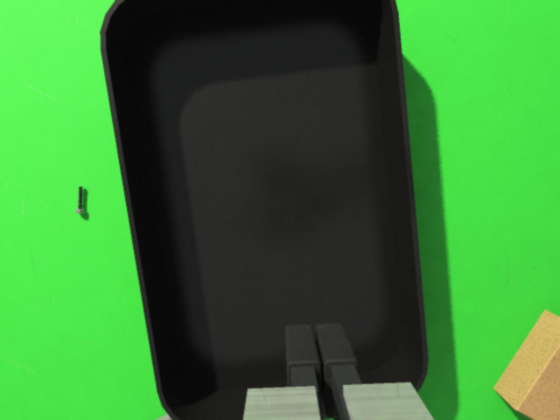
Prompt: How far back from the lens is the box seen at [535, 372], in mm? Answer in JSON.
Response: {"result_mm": 274}

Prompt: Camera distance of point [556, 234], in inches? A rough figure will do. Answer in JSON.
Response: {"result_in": 11}

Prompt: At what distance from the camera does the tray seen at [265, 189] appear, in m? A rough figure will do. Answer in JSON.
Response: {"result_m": 0.28}

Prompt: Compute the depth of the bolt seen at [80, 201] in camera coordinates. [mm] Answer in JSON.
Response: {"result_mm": 278}

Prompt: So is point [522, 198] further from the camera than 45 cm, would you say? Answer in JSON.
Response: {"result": false}

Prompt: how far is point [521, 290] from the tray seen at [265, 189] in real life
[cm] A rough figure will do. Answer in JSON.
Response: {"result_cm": 21}

